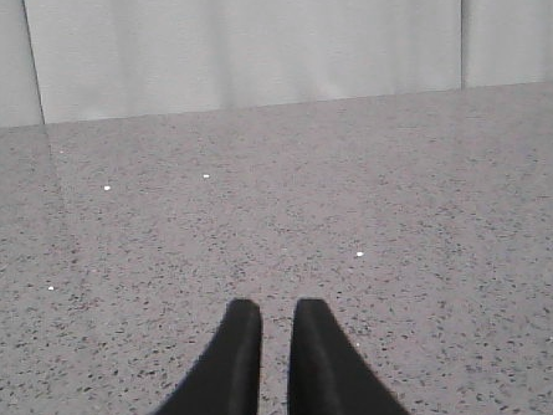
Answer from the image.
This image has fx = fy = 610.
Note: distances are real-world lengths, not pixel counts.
The point at (361, 293) and the point at (522, 0) are 46.4cm apart.
Taking the point at (361, 293) as the reference, the point at (95, 180) is farther away by 15.8cm.
From where the picture was taken, the point at (522, 0) is about 62.5cm away.
